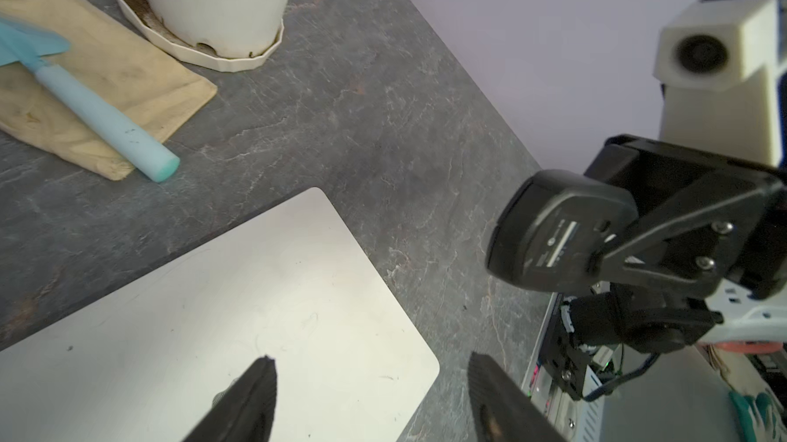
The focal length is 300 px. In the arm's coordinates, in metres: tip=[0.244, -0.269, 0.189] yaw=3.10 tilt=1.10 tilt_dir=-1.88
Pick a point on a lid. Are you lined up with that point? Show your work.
Lid: at (171, 312)
Going straight down, the gripper lands at: (264, 392)
Offset right in the image ≈ -0.073 m
Offset up in the image ≈ 0.044 m
Image right, in the arm's axes = (cos(yaw), sin(yaw)) = (cos(3.10), sin(3.10)) = (-0.999, 0.042)
Image up, in the arm's axes = (-sin(yaw), cos(yaw)) = (-0.042, -0.999)
Move = offset right * image right + offset up * image up = -0.073 * (-0.999, 0.042) + 0.044 * (-0.042, -0.999) = (0.071, -0.047) m
Goal = tip + move = (0.244, -0.269) + (0.071, -0.047) = (0.315, -0.316) m
Length of the move = sqrt(0.071^2 + (-0.047)^2) = 0.085 m
Lined up (within 0.02 m)? 0.085 >= 0.02, so no
